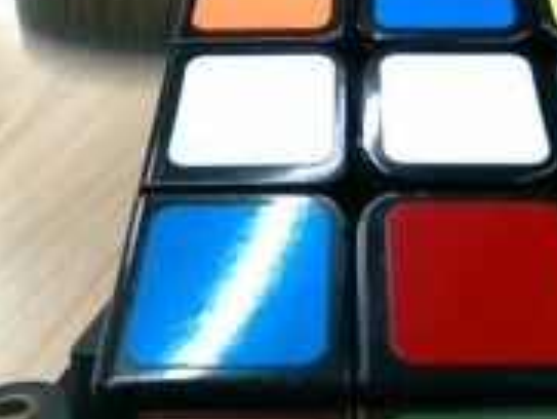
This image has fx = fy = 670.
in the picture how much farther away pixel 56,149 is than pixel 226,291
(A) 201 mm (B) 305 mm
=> (A) 201 mm
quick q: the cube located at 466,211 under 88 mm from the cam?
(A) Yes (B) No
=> (A) Yes
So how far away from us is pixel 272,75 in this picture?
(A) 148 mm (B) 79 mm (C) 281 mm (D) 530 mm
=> (B) 79 mm
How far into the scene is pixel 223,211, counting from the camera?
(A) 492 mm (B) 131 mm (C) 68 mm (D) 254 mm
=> (C) 68 mm
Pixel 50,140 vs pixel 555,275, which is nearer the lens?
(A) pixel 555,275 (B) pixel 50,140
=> (A) pixel 555,275
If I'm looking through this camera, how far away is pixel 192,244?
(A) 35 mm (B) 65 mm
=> (B) 65 mm
